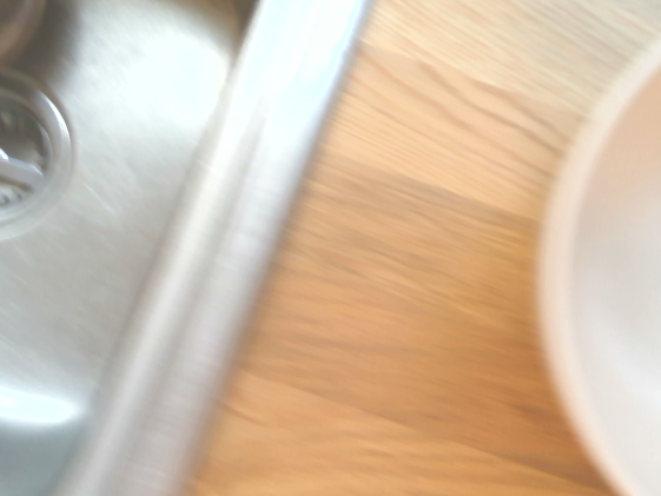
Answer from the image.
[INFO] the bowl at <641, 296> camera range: 28 cm
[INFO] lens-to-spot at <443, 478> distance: 29 cm
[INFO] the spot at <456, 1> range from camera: 29 cm
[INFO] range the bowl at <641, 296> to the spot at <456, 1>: 14 cm
